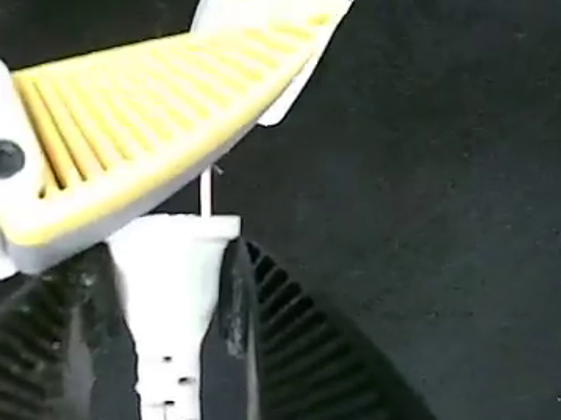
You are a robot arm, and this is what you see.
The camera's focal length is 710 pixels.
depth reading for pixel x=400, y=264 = 9.0 in.
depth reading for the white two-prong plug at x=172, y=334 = 5.2 in.
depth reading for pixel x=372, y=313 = 9.4 in.
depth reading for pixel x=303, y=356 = 4.0 in.
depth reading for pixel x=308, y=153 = 8.1 in.
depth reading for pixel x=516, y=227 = 8.8 in.
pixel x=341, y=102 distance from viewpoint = 7.8 in.
